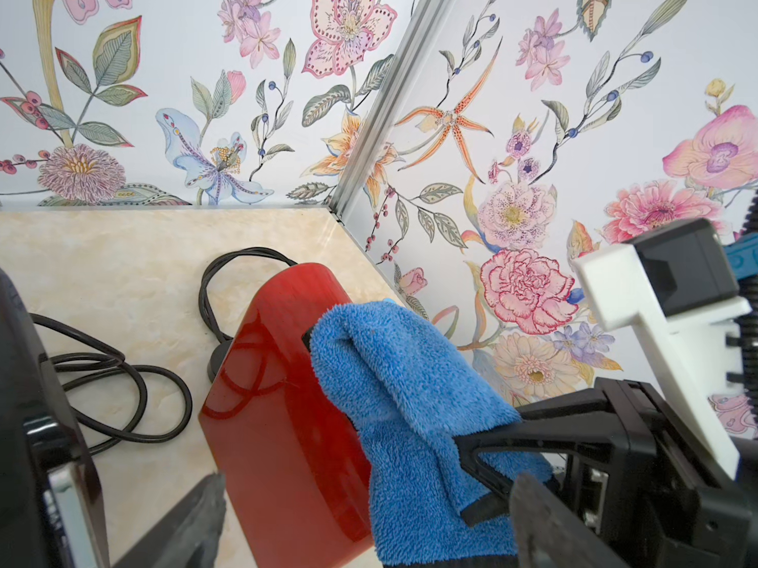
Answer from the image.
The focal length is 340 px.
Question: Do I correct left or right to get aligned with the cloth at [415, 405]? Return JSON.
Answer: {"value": "right"}

